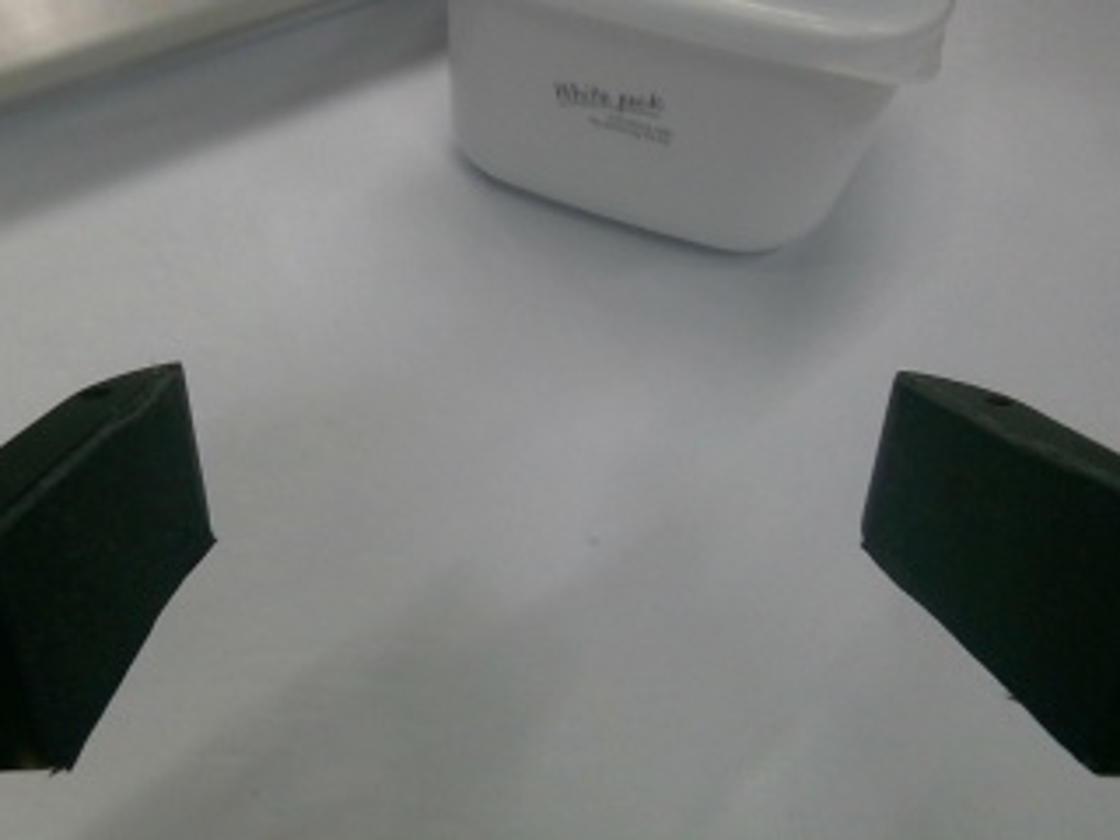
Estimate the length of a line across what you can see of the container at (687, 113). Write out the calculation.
True span ≈ 9.8 cm
Opposite edges: (456, 126), (873, 126)
Span in the image = 873 - 456 = 417 px
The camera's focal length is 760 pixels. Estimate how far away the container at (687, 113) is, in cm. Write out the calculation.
Depth = focal length · true span / span in the image = 760 · 9.8 / 417 = 17.9 cm
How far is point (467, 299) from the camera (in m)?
0.185
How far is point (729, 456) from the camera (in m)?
0.162
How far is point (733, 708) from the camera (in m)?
0.131
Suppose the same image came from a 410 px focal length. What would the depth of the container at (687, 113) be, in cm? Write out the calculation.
Depth = focal length · true span / span in the image = 410 · 9.8 / 417 = 9.6 cm
